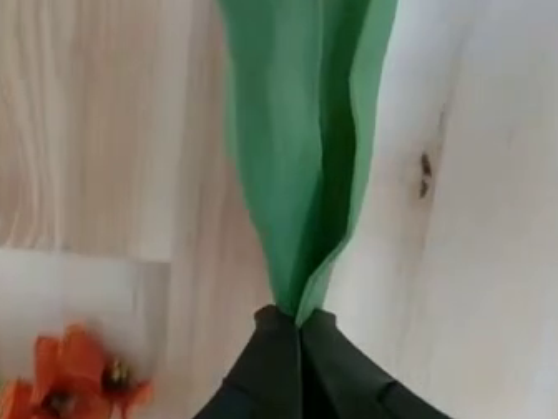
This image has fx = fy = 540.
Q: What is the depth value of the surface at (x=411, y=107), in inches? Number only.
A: 4.9
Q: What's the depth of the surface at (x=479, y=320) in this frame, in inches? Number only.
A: 5.5
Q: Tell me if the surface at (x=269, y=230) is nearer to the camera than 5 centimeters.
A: No
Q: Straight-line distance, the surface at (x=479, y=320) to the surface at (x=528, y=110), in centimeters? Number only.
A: 5.2
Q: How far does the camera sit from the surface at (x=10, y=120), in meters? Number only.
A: 0.117
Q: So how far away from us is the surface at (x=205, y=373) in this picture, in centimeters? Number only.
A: 13.6
